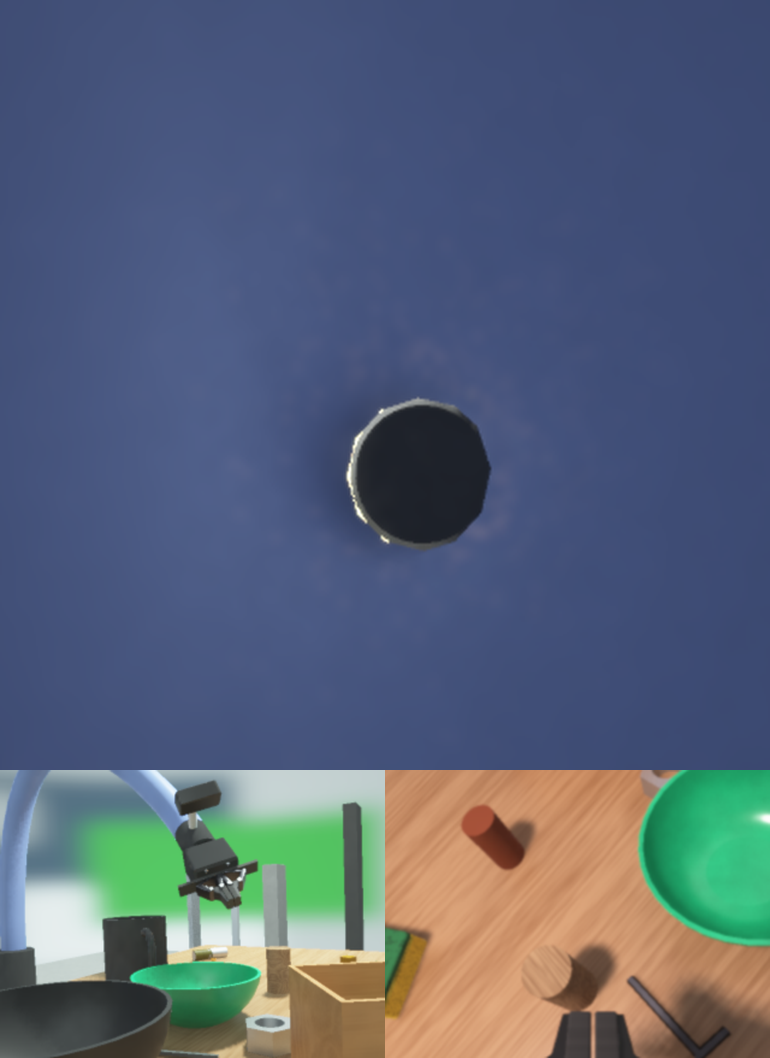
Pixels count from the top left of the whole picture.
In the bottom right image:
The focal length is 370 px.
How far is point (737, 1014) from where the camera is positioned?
8.69 inches

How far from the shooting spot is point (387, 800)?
0.405 meters

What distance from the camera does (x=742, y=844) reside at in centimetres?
25.7

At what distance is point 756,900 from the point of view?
23.9 centimetres

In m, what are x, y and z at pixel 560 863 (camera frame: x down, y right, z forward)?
(-0.041, -0.013, 0.305)

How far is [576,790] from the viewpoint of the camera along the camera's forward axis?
1.077 feet

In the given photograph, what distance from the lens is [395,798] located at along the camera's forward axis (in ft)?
1.317

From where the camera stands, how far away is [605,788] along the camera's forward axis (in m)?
0.318

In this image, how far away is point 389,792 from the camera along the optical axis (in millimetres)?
409

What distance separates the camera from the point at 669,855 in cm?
25.5
